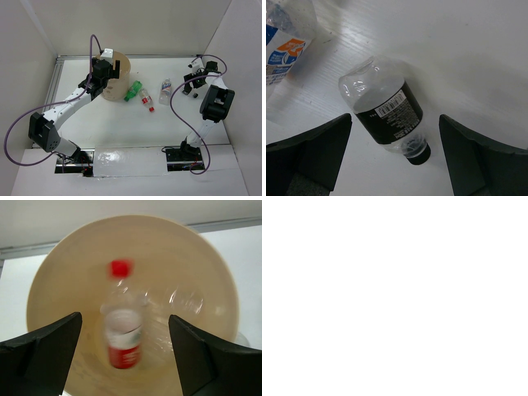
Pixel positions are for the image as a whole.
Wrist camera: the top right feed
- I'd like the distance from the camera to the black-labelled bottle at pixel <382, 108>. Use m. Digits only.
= 0.139
